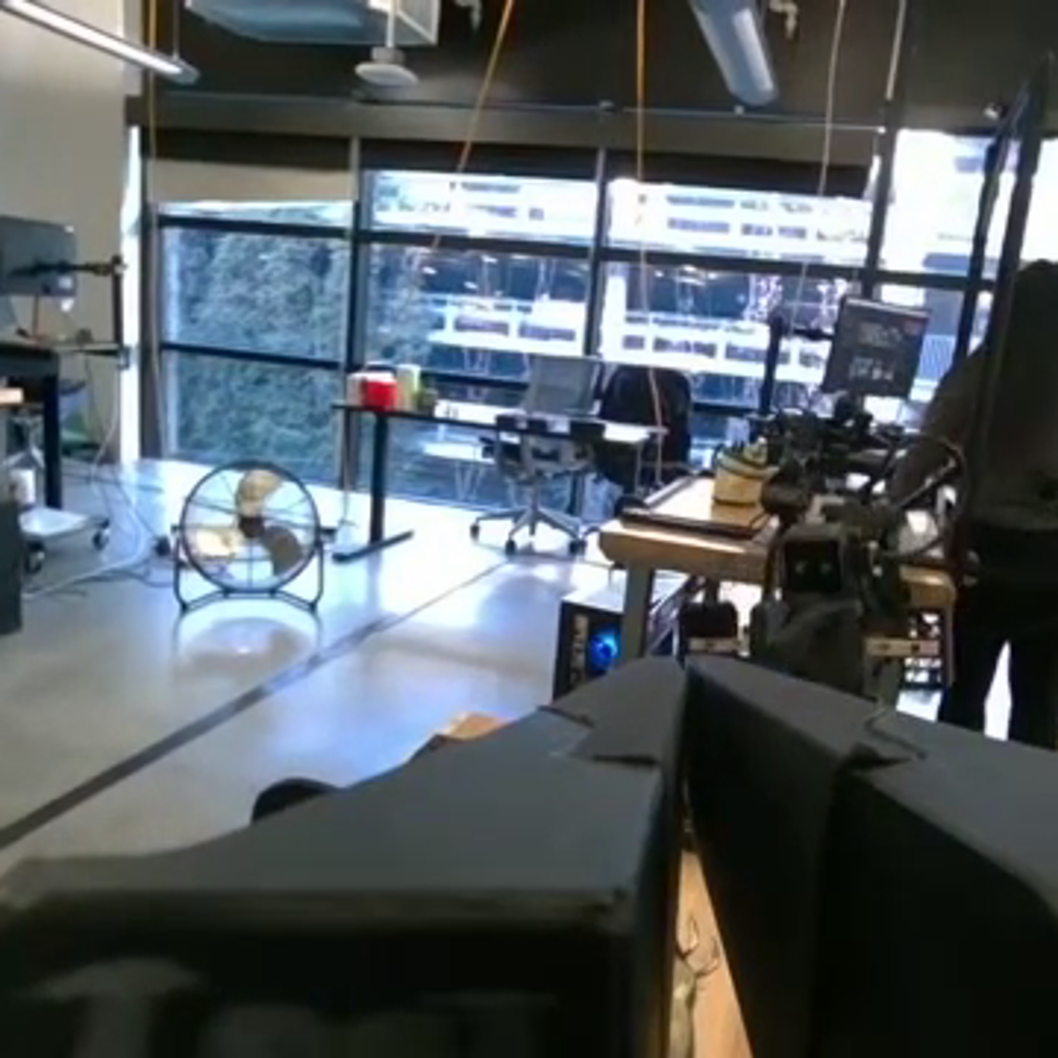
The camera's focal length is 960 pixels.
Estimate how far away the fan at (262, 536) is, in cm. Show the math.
Physical size ≈ 59.4 cm
Edges: (177, 536), (318, 536)
Apparent size = 318 - 177 = 141 px
Distance from the camera = focal length × physical size / apparent size = 960 × 59.4 / 141 = 404.4 cm
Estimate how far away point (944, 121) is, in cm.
446.6
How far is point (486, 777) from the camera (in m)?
0.062
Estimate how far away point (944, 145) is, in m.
4.445
